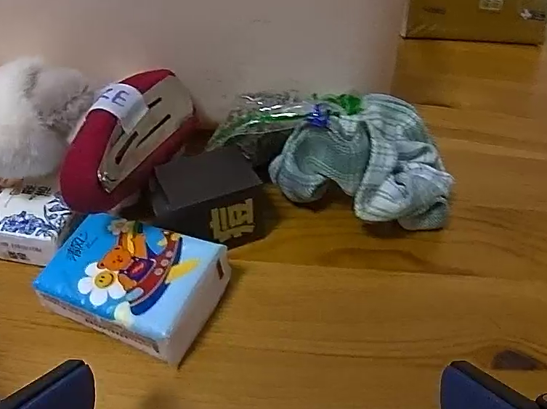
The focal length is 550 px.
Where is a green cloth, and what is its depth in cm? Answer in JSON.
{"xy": [378, 154], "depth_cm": 22.9}
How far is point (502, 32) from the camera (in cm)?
40.7
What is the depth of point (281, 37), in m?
0.252
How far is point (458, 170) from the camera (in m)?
0.287
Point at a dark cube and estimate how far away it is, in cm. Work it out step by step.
Pixel: (208, 196)
Edges: (154, 213), (263, 189)
Size in the image = √((263 − 154)² + (213 − 189)²) = 112 px
Actual size ≈ 4.6 cm
Depth = focal length × actual size ÷ size in the image = 550 × 4.6 ÷ 112 = 22.6 cm
